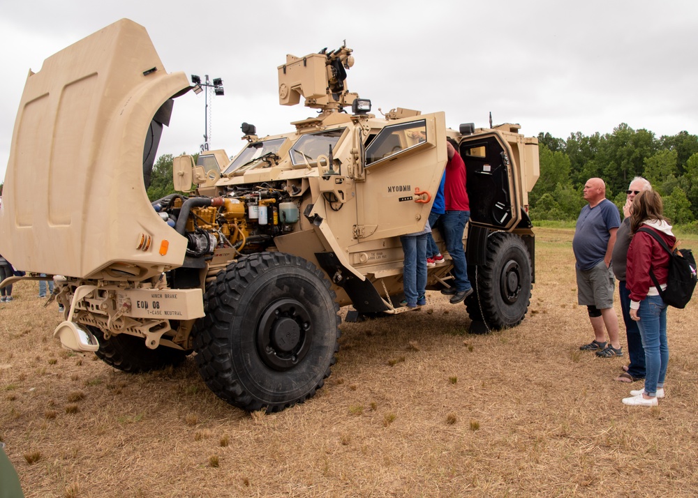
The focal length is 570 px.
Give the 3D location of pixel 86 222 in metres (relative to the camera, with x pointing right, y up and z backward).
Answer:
(-1.82, 0.19, -3.97)

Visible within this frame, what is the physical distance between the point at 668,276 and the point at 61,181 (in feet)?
15.2

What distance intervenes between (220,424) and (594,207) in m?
4.29

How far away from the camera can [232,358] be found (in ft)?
14.5

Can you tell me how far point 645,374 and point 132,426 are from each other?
4309mm

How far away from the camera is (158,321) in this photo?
4.40 meters

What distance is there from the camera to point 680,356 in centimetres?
606

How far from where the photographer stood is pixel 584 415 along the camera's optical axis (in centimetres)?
446

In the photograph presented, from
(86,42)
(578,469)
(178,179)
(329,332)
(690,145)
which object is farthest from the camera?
(690,145)

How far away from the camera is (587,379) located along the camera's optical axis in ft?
17.7

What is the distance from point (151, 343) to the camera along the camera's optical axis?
14.5ft

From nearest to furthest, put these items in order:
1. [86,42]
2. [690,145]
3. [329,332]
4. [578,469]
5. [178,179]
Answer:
[578,469] < [86,42] < [329,332] < [178,179] < [690,145]

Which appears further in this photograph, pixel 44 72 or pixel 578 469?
pixel 44 72

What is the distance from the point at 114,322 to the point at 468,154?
4.76 metres

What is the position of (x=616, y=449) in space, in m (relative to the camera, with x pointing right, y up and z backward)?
(1.81, -1.36, -3.88)

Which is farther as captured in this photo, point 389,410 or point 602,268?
point 602,268

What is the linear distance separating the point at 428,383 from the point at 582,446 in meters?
1.72

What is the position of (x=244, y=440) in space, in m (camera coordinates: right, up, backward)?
(-0.77, -1.41, -4.23)

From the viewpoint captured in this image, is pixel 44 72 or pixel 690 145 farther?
pixel 690 145

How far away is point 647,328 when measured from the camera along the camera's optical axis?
14.9ft

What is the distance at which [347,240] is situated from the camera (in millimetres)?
5793

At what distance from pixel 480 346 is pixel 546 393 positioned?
5.87ft

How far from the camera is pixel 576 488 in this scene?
11.1ft
